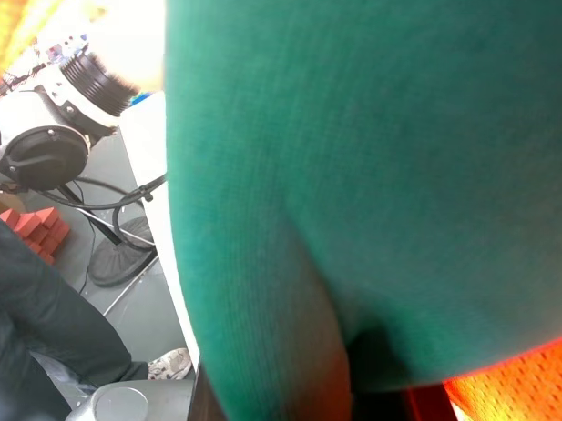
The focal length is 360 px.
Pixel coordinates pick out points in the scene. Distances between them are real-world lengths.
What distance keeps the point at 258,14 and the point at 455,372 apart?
66 millimetres

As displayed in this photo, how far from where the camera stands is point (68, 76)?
26.5 cm

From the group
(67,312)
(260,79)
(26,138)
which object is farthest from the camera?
(67,312)

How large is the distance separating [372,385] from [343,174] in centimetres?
3.9

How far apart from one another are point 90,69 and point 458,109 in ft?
0.934

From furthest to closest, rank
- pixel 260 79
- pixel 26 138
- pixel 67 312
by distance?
1. pixel 67 312
2. pixel 26 138
3. pixel 260 79

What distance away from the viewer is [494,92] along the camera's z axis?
50 mm

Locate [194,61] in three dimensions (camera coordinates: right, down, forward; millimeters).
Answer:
(-13, -23, 54)

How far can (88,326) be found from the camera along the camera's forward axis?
2.622 feet

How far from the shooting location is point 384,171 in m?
0.052

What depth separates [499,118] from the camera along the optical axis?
51 mm

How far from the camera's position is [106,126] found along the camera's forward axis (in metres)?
0.286

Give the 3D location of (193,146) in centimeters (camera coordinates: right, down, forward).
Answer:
(-1.2, -0.9, 5.1)

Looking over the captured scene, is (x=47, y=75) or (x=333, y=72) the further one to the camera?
(x=47, y=75)

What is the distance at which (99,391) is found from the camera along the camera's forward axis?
0.381 m

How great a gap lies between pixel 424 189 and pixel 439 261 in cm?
1.2

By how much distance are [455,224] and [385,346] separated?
0.024 meters

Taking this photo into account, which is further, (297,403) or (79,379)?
(79,379)

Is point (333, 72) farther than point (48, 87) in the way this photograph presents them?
No

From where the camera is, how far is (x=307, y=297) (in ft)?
0.178

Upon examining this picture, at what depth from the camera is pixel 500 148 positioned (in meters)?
0.051

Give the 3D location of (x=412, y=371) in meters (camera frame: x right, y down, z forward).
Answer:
(0.023, 0.028, 0.062)

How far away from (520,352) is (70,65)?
0.313m
